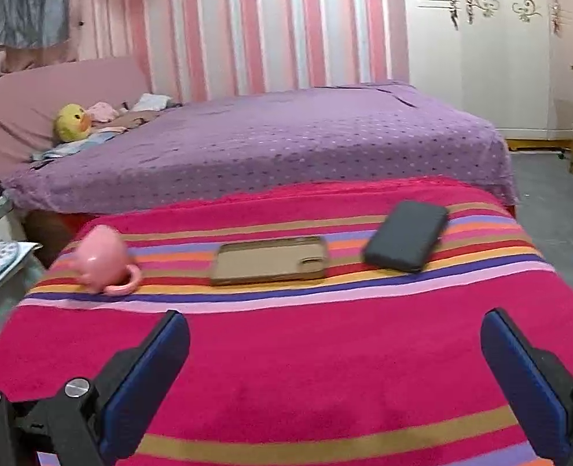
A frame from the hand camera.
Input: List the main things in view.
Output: Pink cup, tan rimmed item, dark rectangular object, striped cloth, bed, yellow toy, curtains, gripper fingers
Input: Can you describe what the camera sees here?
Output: A surface covered with a bright pink striped cloth holds an upside-down pink cup, a flat tan item with a raised rim and a dark rectangular object. Behind it is a bed with a purple patterned cover, with striped curtains in the background. Two dark gripper fingers reach in from the sides.
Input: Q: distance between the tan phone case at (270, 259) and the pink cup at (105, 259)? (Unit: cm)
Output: 21.7cm
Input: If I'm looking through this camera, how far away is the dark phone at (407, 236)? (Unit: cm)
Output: 43.4cm
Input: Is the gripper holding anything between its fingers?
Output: No, the gripper's fingers are open and empty.
